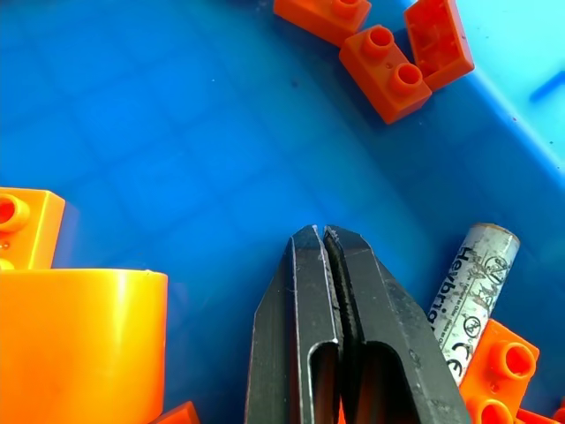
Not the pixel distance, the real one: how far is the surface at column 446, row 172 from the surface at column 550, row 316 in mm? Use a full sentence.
Going straight from the surface at column 446, row 172 to the surface at column 550, row 316 covers 55 mm.
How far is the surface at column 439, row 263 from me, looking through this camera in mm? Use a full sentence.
The surface at column 439, row 263 is at a depth of 108 mm.
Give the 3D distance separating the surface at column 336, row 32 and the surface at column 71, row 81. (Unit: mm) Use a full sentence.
distance from the surface at column 336, row 32 to the surface at column 71, row 81 is roughly 89 mm
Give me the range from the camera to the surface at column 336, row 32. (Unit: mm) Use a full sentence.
From the lens, the surface at column 336, row 32 is about 120 mm away.
